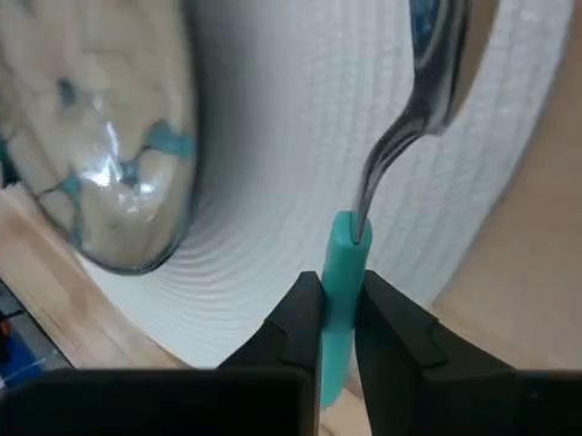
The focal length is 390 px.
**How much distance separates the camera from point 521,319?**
Approx. 11.4 cm

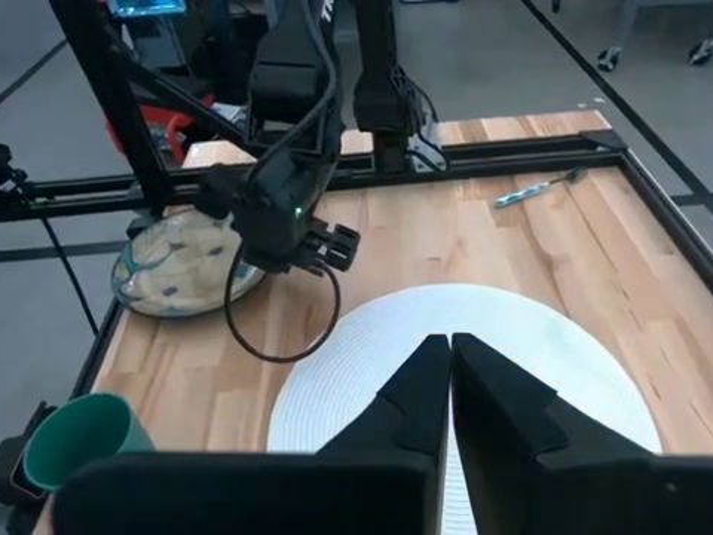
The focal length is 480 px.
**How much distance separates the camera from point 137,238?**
Approx. 70.1 cm

